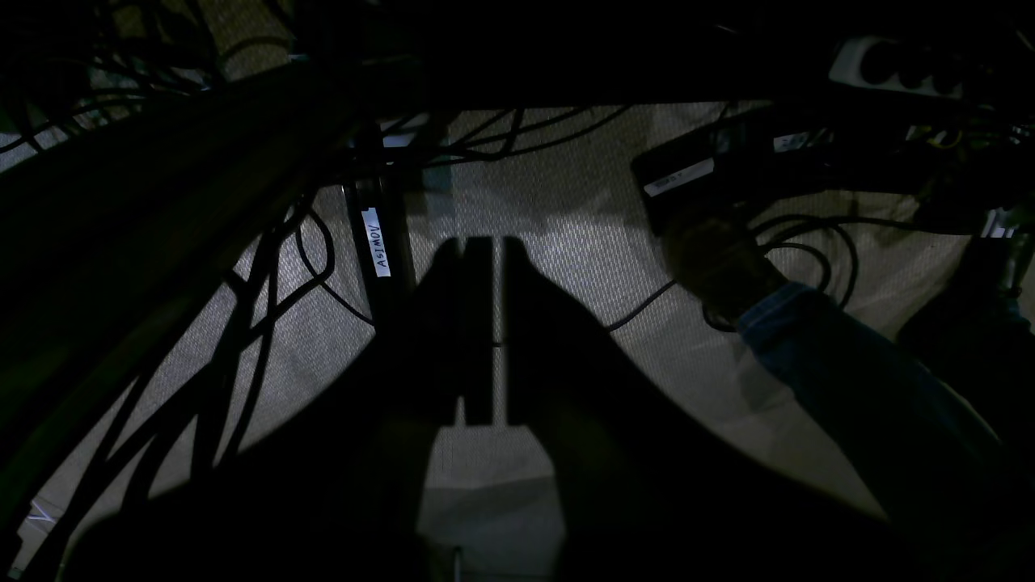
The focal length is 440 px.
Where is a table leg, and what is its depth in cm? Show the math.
Position in the image: (377, 243)
Edges: (357, 254), (409, 242)
Size in pixels = sqrt((409 - 357)**2 + (254 - 242)**2) = 53 px
True size ~ 6.7 cm
Depth = focal length * true size / size in pixels = 440 * 6.7 / 53 = 55.6 cm
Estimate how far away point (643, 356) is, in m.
0.712
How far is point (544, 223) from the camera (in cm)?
59.2
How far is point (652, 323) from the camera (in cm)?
68.3
